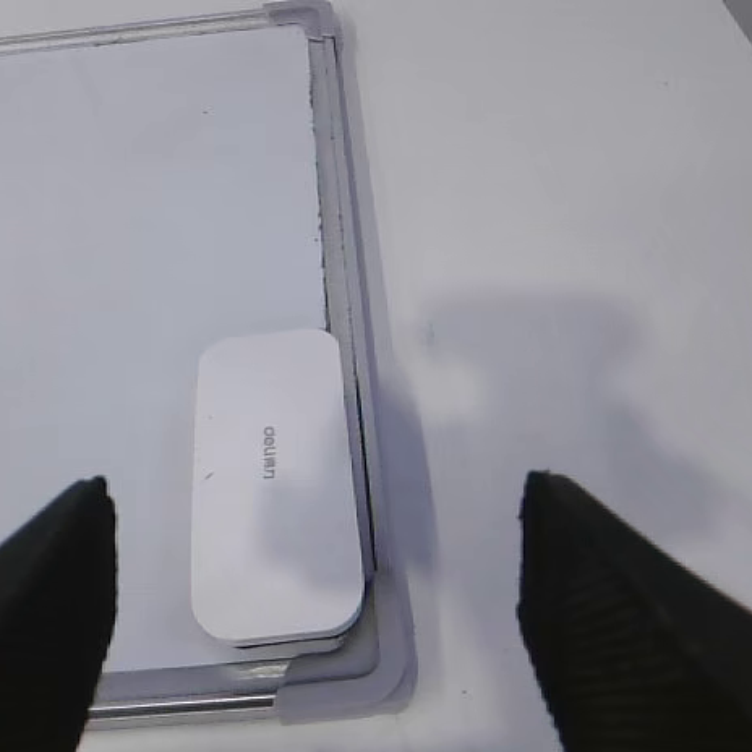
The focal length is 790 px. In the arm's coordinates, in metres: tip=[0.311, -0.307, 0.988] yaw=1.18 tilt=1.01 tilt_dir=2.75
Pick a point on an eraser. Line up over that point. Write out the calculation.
Eraser: at (281, 488)
Going straight down, the gripper lands at: (310, 730)
Offset right in the picture ~ -0.010 m
Offset up in the picture ~ 0.077 m
Picture right, in the arm's axes = (cos(yaw), sin(yaw)) = (cos(1.18), sin(1.18)) = (0.381, 0.925)
Picture up, in the arm's axes = (-sin(yaw), cos(yaw)) = (-0.925, 0.381)
Move = offset right * picture right + offset up * picture up = -0.010 * (0.381, 0.925) + 0.077 * (-0.925, 0.381) = (-0.075, 0.020) m
Target = tip + move = (0.311, -0.307) + (-0.075, 0.020) = (0.236, -0.287) m
Length of the move = sqrt((-0.075)**2 + 0.020**2) = 0.078 m
Lined up to begin with (within 0.02 m)? 0.078 >= 0.02, so no
